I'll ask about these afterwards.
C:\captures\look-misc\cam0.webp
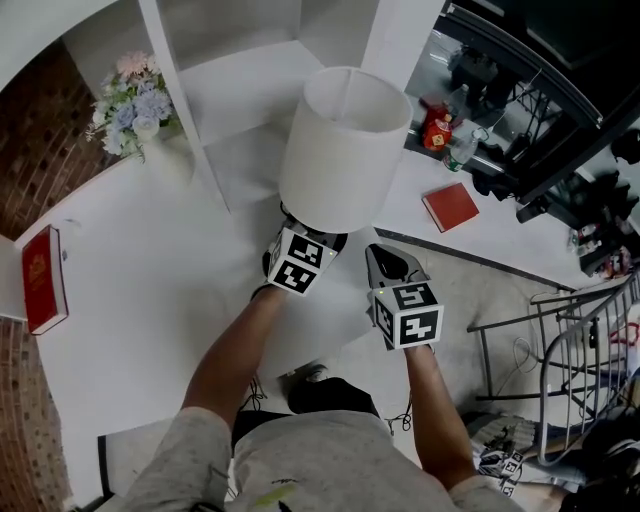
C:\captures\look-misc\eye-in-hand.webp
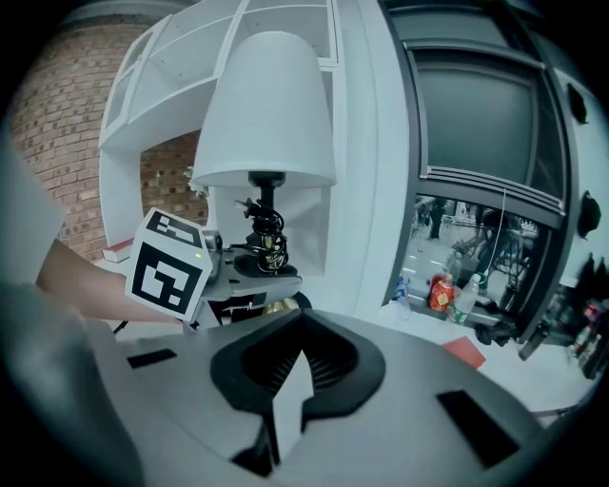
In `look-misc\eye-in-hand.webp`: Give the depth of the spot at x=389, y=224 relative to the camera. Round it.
Somewhere near 0.42 m.

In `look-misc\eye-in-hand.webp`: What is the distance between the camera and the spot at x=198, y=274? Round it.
Around 0.09 m.

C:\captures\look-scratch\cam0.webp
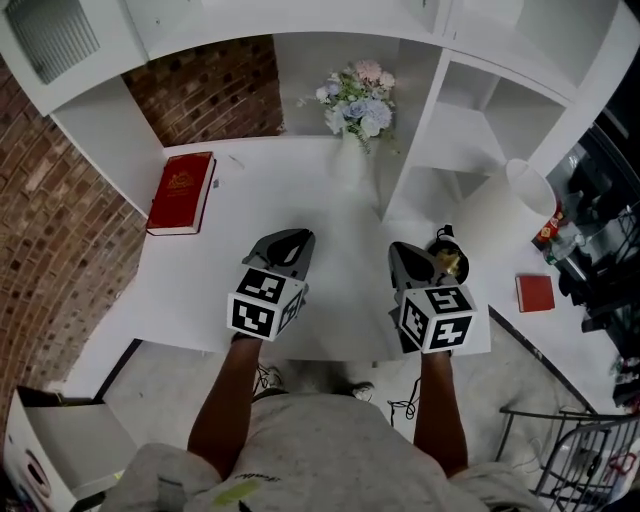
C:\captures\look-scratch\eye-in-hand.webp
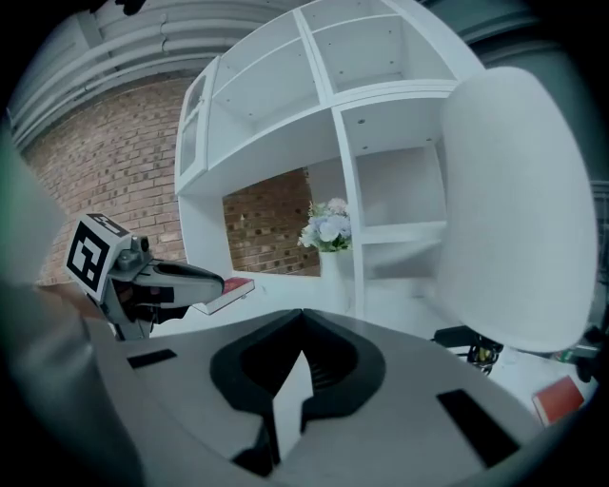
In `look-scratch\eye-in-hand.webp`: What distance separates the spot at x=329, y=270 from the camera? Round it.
That's 0.40 m.

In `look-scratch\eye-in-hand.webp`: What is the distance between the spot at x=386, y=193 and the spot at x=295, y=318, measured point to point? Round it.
~0.54 m

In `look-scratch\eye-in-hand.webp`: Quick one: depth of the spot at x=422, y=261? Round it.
Approximately 0.45 m.

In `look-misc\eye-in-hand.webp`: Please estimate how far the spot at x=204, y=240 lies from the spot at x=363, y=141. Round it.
Looks like 0.51 m.

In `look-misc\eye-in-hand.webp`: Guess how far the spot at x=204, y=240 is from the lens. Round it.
0.12 m or so.

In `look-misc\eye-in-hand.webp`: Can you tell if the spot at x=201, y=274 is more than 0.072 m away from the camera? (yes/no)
Yes

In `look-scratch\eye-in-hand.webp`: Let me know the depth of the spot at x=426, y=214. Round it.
I'd say 0.37 m.

